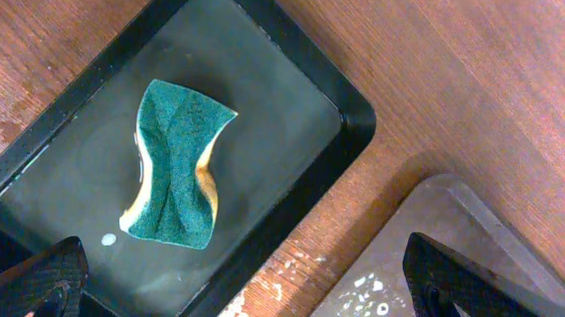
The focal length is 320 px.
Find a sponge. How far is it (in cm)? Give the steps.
Position in the image: (183, 118)
Endpoints: (161, 241), (191, 90)
Size in the image = √((191 - 161)² + (241 - 90)²) = 154 px
Actual size ≈ 11.3 cm
Distance from the camera = focal length × actual size / size in the image = 320 × 11.3 / 154 = 23.5 cm
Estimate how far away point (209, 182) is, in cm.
25.0
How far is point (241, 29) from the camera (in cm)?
26.9
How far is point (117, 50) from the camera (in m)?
0.228
